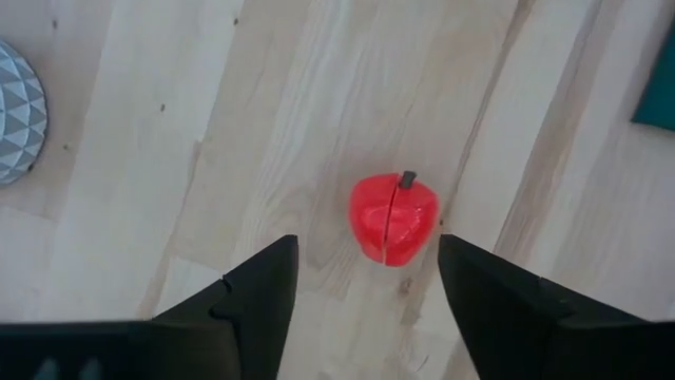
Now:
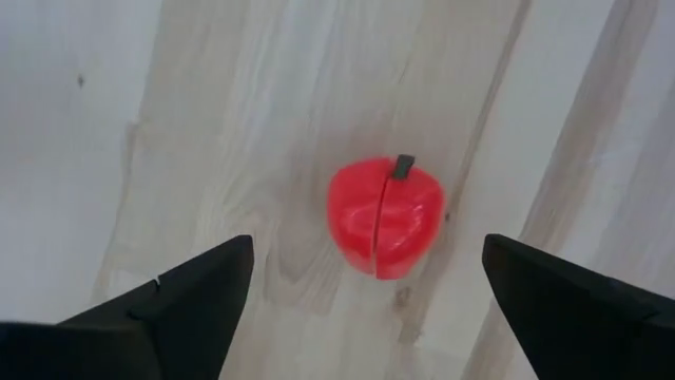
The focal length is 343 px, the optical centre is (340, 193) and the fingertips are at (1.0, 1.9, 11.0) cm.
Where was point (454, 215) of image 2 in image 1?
[446, 220]
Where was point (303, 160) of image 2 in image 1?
[329, 174]
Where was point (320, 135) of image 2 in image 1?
[343, 154]
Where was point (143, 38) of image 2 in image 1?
[212, 77]
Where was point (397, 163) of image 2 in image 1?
[403, 177]
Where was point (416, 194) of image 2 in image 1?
[417, 201]
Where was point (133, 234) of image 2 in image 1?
[191, 230]
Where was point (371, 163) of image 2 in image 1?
[384, 176]
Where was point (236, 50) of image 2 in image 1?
[282, 87]
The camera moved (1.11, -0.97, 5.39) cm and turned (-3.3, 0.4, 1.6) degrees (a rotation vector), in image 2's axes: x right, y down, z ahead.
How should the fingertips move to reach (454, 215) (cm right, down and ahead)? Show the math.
Match in image 1: (446, 220)
Lens distortion: small
With the camera's turn undone = (446, 220) rotated by (3.3, -0.4, -1.6) degrees = (444, 197)
Shift in y = 197 - 215 = -18 px
Pixels from centre = 197 - 193 = 4 px
Depth = (focal length * move down - pixels from centre * move ahead) / shift = (343 * (-0.97) - 4 * 5.39) / (-18) = (-332.71 - 21.56) / (-18) = -354.27 / (-18) = 19.7 cm
Right of the camera = (x - centre x) * depth / focal length = (454 - 340) * 19.7 / 343 = 6.5 cm
Down from the camera = (y - centre y) * depth / focal length = (215 - 193) * 19.7 / 343 = 1.3 cm
Offset = (right, down, depth) - fingertips = (6.5, 1.3, 19.7) - (1.0, 1.9, 11.0) = (5.5, -0.6, 8.7) cm
Between the fingers? no
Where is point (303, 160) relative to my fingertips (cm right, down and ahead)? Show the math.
Match in image 1: (329, 174)
Lens distortion: small
With the camera's turn undone = (329, 174) rotated by (3.3, -0.4, -1.6) degrees = (326, 154)
Shift in x = 326 - 303 = 23 px
Pixels from centre = 326 - 340 = -14 px
Depth = (focal length * move right - pixels from centre * move ahead) / shift = (343 * 1.11 - (-14) * 5.39) / 23 = (380.73 - (-75.46)) / 23 = 456.19 / 23 = 19.8 cm
Right of the camera = (x - centre x) * depth / focal length = (303 - 340) * 19.8 / 343 = -2.1 cm
Down from the camera = (y - centre y) * depth / focal length = (160 - 193) * 19.8 / 343 = -1.9 cm
Offset = (right, down, depth) - fingertips = (-2.1, -1.9, 19.8) - (1.0, 1.9, 11.0) = (-3.1, -3.8, 8.8) cm
Between the fingers? no
